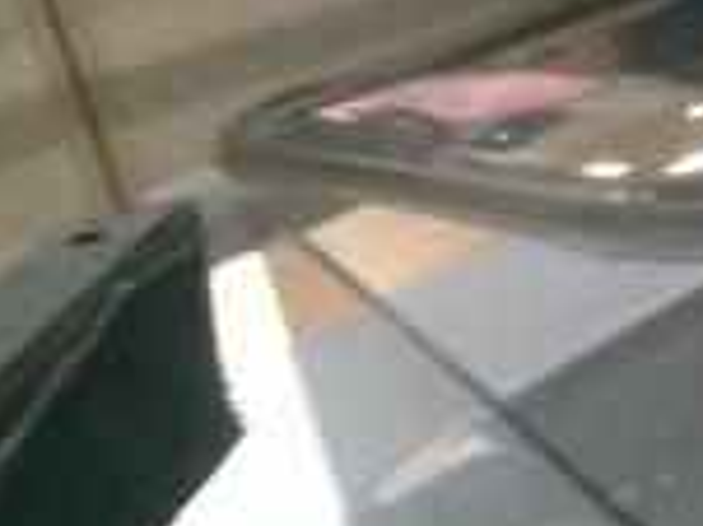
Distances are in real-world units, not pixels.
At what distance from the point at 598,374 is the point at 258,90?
1296 mm

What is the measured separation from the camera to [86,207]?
1.467 metres

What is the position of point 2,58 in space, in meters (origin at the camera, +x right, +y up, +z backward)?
(-0.415, 0.253, -1.327)

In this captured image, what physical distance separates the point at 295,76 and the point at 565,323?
1.280 metres

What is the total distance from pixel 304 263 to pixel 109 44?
128.2 cm

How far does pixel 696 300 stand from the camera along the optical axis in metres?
0.300

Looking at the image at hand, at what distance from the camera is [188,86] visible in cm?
147.1

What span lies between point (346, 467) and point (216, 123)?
4.372 ft

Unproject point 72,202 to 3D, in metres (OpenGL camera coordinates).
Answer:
(-0.362, 0.085, -1.454)

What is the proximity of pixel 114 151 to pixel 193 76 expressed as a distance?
146mm

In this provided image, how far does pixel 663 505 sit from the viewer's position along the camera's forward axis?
9.38 inches

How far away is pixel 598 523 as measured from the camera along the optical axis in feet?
0.389

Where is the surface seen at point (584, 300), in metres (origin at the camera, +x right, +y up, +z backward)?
(0.073, -0.012, -0.313)

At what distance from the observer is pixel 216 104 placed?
1506 millimetres

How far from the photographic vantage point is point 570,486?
0.397 ft

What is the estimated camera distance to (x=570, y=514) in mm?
125

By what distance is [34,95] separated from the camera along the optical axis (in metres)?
1.367

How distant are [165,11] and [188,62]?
8.0 cm
